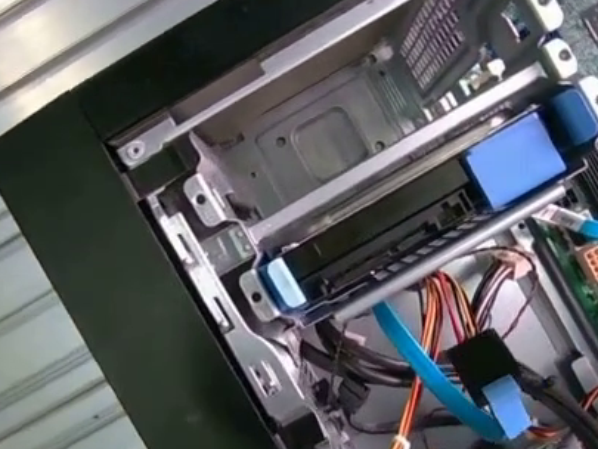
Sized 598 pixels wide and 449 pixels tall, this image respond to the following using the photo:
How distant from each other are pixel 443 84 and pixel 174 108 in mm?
156

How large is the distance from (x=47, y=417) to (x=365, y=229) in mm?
262

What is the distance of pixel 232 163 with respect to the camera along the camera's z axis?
340 mm

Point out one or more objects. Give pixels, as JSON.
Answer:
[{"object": "blue cable", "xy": [433, 372]}]

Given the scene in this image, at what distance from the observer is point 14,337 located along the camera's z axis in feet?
1.14

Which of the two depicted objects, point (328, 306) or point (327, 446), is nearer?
point (327, 446)

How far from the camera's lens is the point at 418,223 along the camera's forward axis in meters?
0.19

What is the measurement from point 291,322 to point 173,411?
0.157 feet

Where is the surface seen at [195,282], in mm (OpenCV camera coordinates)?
(-32, 18, 177)

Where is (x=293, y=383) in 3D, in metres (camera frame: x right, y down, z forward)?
(-0.002, 0.048, 0.176)

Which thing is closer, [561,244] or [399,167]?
[399,167]

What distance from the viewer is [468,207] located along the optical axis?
0.625ft

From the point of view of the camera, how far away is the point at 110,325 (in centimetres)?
17.2

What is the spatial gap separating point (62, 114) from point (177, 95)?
35mm

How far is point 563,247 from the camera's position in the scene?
32.5cm

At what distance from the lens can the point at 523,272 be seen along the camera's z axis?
1.061 ft

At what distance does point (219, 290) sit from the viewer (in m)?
0.18
